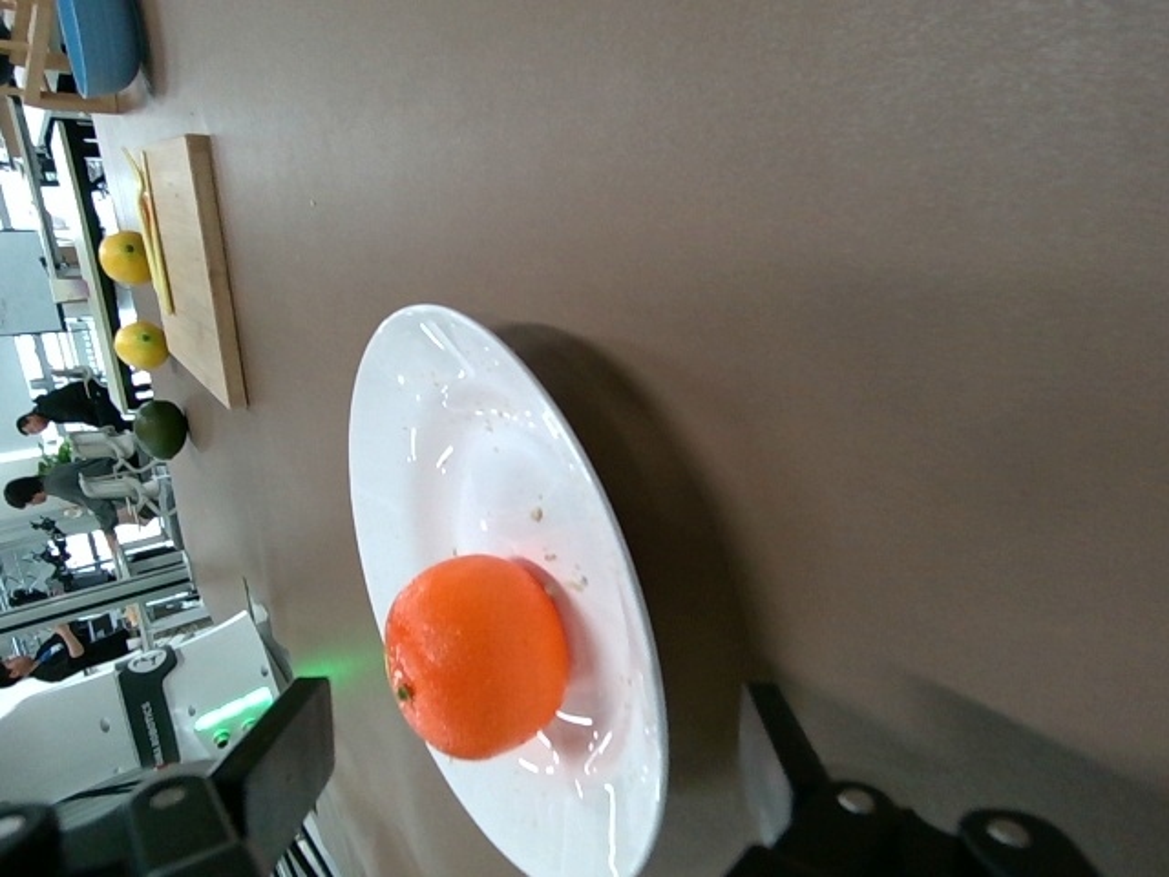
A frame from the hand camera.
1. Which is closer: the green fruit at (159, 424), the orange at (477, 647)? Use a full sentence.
For the green fruit at (159, 424) versus the orange at (477, 647), closer to the camera is the orange.
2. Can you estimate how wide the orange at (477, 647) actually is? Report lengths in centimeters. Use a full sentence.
The physical width of the orange at (477, 647) comes out to 6.6 cm.
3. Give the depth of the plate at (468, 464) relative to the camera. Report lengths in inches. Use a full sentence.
The z-distance from the camera to the plate at (468, 464) is 11.8 in.
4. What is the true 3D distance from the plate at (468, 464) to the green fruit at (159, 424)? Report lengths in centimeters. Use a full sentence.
The vector from the plate at (468, 464) to the green fruit at (159, 424) has a length of 87.4 cm.
